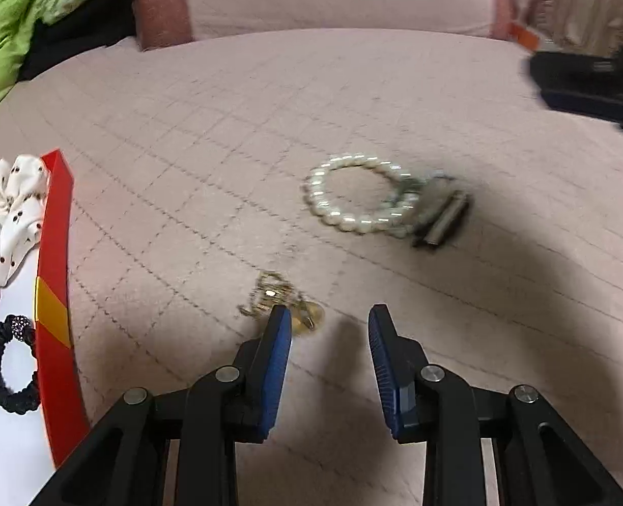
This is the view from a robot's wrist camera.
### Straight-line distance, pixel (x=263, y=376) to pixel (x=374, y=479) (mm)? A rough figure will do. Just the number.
69

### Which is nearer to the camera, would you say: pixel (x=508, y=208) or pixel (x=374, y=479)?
pixel (x=374, y=479)

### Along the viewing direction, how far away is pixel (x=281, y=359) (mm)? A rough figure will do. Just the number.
99

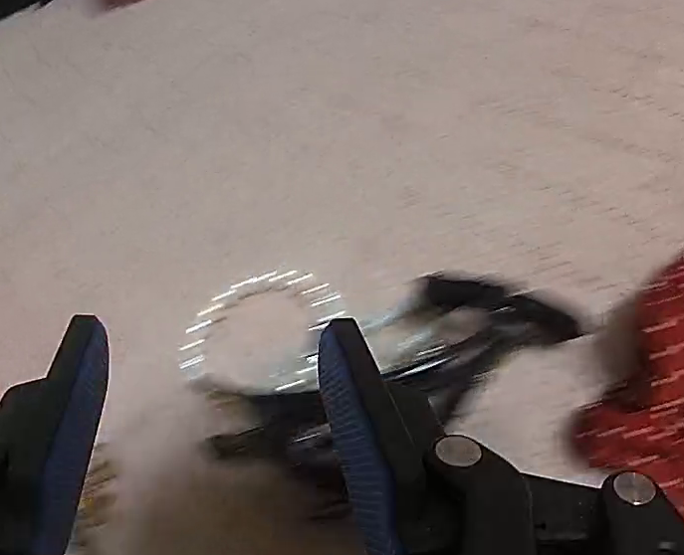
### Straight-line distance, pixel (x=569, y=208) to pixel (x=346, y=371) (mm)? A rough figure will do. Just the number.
174

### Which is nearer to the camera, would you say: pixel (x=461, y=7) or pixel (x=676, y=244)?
pixel (x=676, y=244)

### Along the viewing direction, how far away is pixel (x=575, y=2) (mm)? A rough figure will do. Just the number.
319

